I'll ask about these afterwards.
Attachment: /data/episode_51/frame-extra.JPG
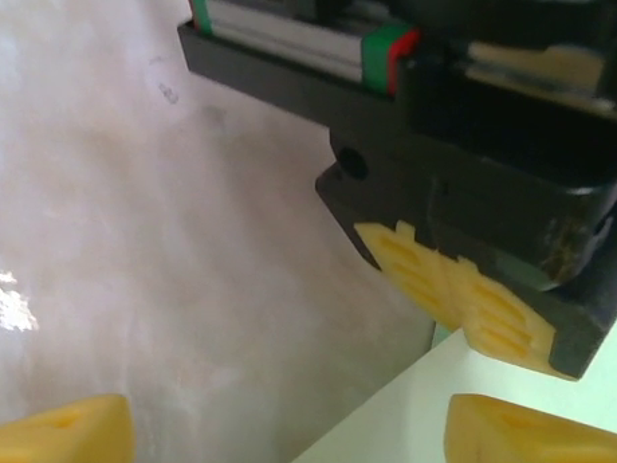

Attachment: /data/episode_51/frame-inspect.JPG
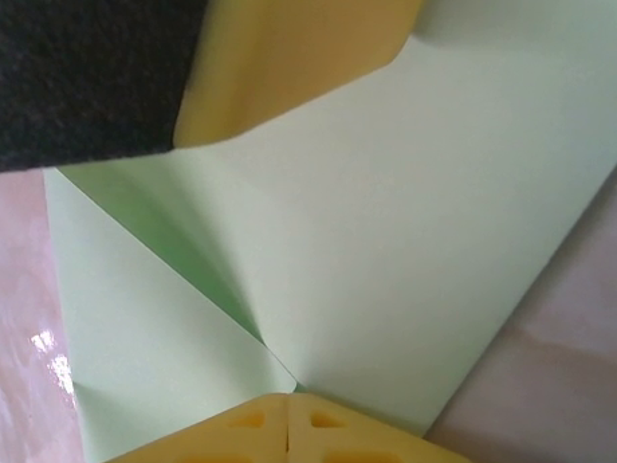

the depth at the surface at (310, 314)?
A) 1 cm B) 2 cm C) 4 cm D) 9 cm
D) 9 cm
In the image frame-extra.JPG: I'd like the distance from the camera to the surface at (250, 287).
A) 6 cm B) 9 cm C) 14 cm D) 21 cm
C) 14 cm
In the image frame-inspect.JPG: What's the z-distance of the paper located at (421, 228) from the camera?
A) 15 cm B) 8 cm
B) 8 cm
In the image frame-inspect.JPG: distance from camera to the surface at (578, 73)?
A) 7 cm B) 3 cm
A) 7 cm
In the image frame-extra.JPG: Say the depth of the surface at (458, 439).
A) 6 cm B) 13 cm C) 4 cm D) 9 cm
D) 9 cm
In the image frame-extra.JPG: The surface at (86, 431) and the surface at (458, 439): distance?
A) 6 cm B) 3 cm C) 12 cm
A) 6 cm
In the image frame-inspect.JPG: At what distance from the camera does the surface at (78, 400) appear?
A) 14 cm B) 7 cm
A) 14 cm
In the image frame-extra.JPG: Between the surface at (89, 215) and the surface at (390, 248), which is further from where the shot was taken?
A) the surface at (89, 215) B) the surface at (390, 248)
A) the surface at (89, 215)
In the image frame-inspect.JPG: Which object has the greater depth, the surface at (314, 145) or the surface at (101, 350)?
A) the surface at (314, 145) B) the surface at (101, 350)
B) the surface at (101, 350)
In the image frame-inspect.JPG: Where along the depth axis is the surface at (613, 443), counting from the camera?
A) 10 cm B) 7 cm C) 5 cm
B) 7 cm
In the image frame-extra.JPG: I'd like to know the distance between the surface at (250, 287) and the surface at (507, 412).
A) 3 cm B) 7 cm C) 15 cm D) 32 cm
B) 7 cm
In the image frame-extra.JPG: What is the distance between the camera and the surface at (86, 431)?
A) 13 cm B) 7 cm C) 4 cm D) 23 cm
B) 7 cm
